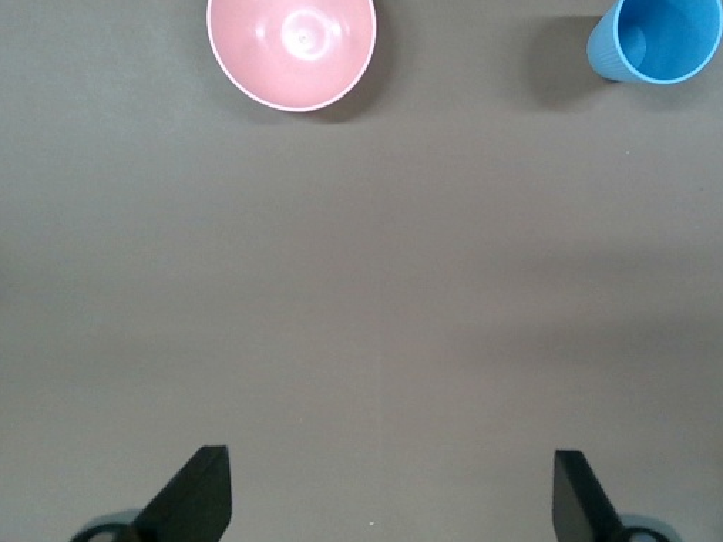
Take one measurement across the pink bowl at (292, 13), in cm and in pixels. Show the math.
Physical span ≈ 13.2 cm
Opposite edges: (208, 22), (375, 22)
Span in pixels = 375 − 208 = 167 px
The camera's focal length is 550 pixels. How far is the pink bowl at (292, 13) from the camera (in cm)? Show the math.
Depth = focal length × physical span / span in pixels = 550 × 13.2 / 167 = 43.5 cm
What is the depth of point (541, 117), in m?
0.505
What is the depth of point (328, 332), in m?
0.540
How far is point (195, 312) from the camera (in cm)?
53.1
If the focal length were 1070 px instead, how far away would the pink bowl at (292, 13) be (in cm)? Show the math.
Depth = focal length × physical span / span in pixels = 1070 × 13.2 / 167 = 84.6 cm
